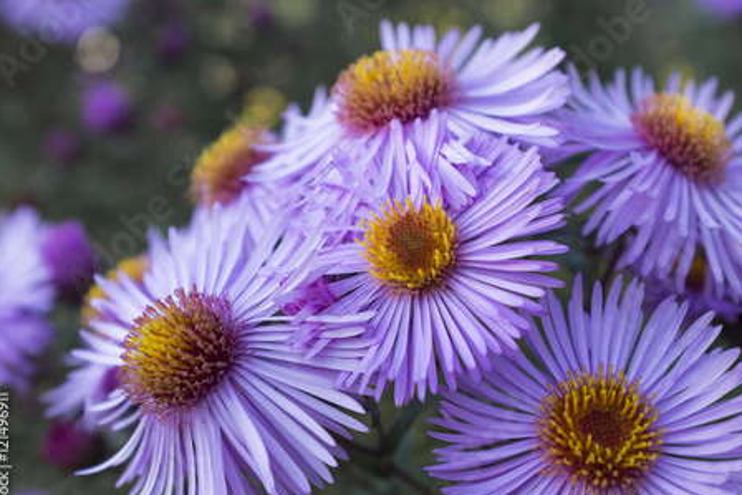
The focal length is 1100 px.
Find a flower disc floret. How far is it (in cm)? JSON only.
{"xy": [179, 351], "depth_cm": 12.4}
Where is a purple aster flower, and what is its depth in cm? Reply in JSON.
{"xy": [222, 381], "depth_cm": 12.4}
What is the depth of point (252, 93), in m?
0.255
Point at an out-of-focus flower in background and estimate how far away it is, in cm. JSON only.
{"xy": [68, 259], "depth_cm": 19.6}
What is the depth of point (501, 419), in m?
0.119
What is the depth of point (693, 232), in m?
0.128
